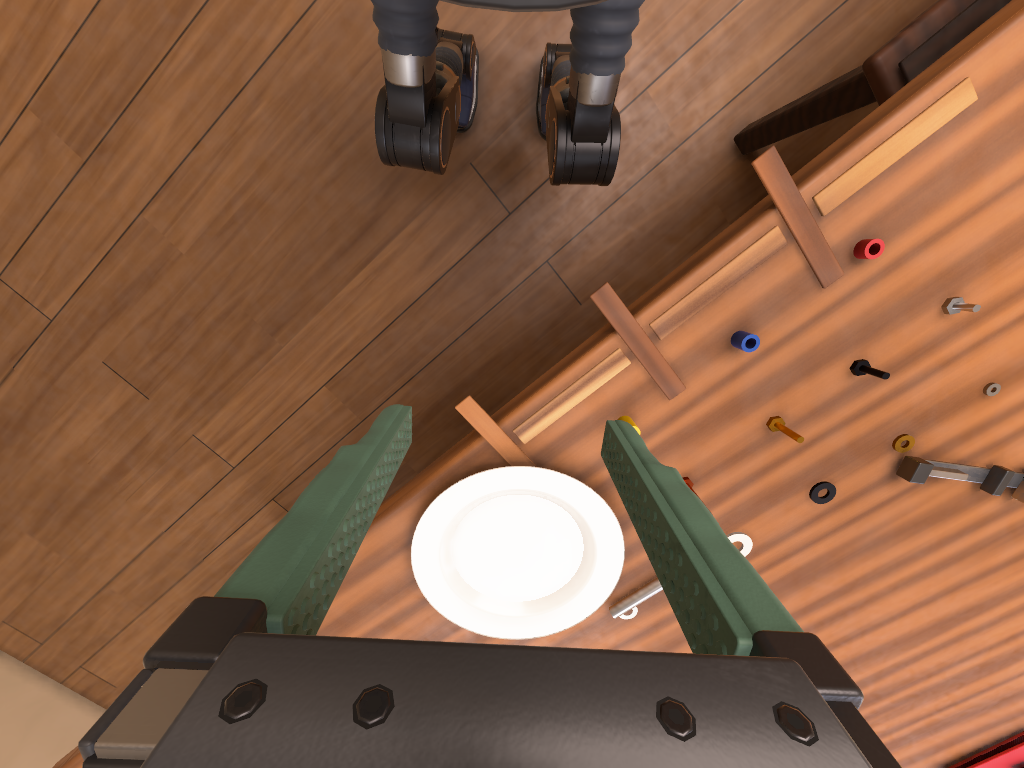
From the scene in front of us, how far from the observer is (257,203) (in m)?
1.048

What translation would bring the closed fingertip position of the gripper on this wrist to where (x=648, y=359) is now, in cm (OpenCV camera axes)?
(15.8, -4.8, 28.2)

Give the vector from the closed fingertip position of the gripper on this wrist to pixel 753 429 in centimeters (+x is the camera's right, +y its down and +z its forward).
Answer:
(29.9, 3.6, 31.7)

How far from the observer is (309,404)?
4.043 ft

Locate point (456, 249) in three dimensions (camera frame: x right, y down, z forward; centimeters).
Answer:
(-15.4, -37.4, 109.2)

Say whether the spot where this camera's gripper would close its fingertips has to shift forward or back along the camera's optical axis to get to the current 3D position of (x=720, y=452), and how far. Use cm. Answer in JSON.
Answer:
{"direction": "forward", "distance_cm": 32.6}

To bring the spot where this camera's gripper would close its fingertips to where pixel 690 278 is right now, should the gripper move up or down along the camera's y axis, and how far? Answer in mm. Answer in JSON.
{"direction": "up", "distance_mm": 134}

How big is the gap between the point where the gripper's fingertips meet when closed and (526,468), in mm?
316

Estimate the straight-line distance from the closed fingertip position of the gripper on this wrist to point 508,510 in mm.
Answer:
373

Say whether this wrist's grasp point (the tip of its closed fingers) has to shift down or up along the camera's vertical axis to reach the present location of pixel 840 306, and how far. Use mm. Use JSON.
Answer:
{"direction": "up", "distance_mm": 106}

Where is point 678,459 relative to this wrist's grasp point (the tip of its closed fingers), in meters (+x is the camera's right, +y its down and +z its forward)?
(0.212, 0.075, 0.329)

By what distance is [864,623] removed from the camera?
590 mm

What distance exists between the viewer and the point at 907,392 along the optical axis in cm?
47.1

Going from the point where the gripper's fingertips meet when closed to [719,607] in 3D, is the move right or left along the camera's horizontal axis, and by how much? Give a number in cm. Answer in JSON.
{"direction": "right", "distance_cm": 4.3}

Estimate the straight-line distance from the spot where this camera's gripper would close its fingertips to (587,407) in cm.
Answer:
31.8

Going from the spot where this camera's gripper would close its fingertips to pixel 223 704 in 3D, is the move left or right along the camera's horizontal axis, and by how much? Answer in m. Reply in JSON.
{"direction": "left", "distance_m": 0.032}

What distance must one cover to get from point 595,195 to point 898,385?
81.0 cm

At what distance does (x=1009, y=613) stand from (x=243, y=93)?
1.802 m

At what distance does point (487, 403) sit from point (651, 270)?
0.623m

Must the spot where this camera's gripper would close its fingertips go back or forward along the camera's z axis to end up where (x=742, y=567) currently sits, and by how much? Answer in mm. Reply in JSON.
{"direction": "back", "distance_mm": 79}
